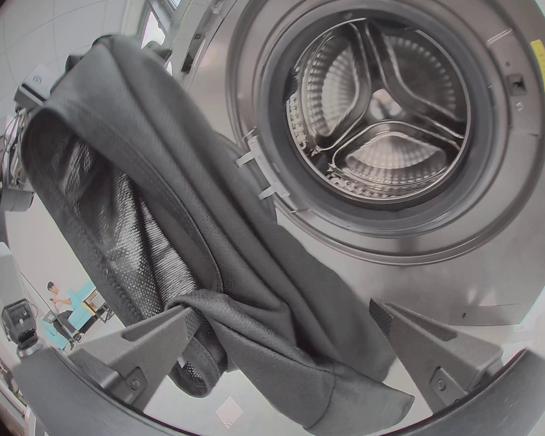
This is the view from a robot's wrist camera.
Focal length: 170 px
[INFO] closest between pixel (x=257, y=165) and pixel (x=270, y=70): Pixel (x=270, y=70).
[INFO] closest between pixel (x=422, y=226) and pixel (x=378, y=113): Pixel (x=422, y=226).
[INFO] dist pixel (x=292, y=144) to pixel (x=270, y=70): 15 cm.
